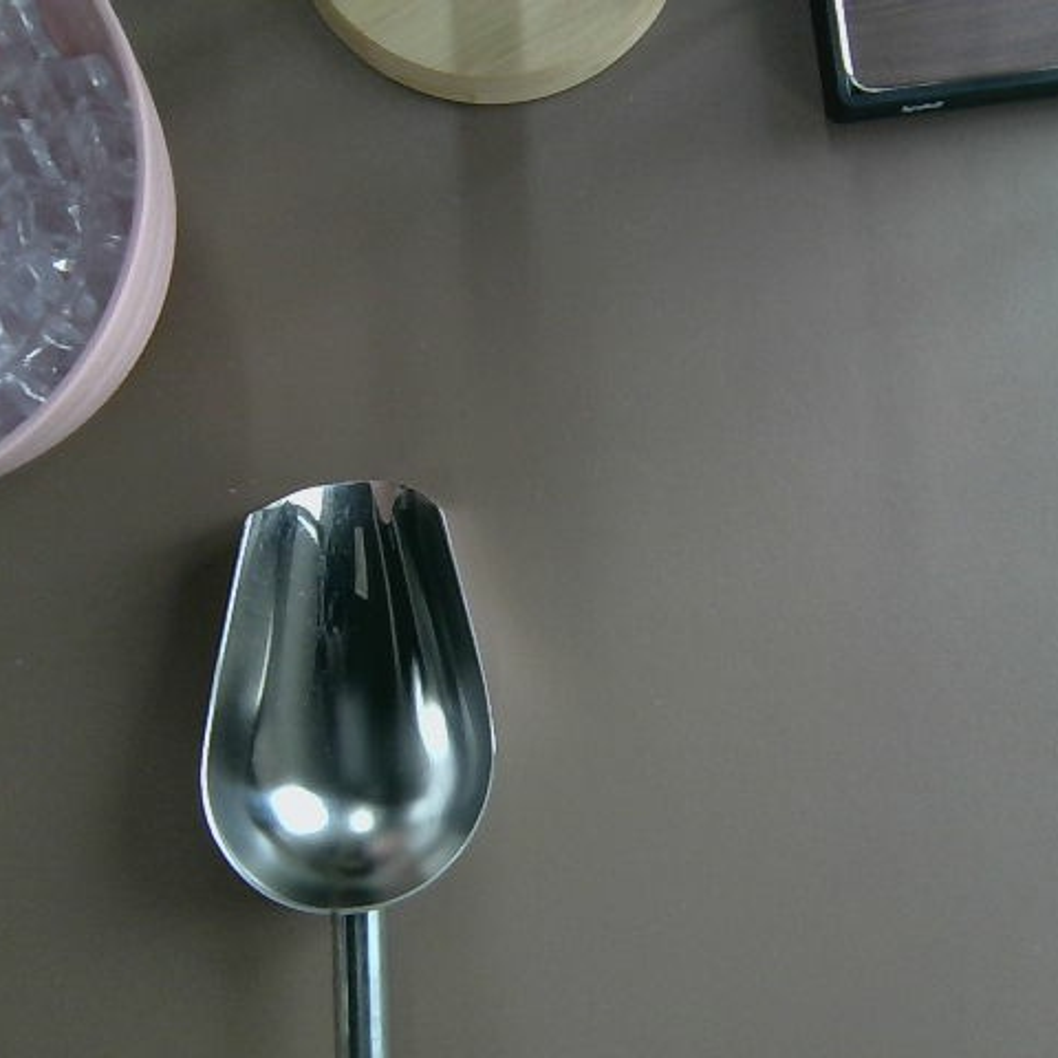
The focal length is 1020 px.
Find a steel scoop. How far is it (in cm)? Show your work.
Location: (347, 704)
Edge pixels: (201, 745), (491, 790)
Size in the image = sqrt((491 - 201)^2 + (790 - 745)^2) = 293 px
Actual size ≈ 10.0 cm
Depth = focal length * actual size / size in the image = 1020 * 10.0 / 293 = 34.8 cm
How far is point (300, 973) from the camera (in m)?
0.379
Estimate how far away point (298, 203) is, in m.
0.385
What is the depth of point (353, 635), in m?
0.361
